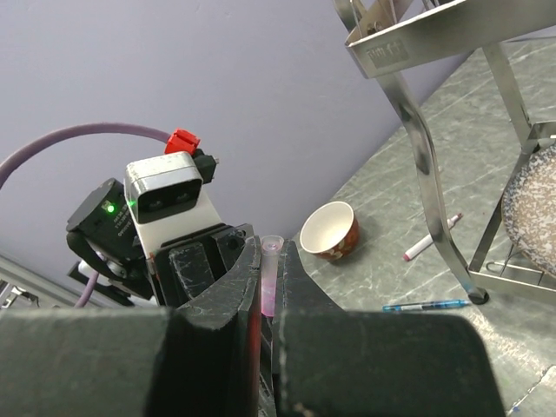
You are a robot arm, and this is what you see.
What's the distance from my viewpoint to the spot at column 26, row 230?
612 millimeters

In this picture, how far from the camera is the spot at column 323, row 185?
804 millimeters

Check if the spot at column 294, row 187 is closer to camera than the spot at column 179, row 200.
No

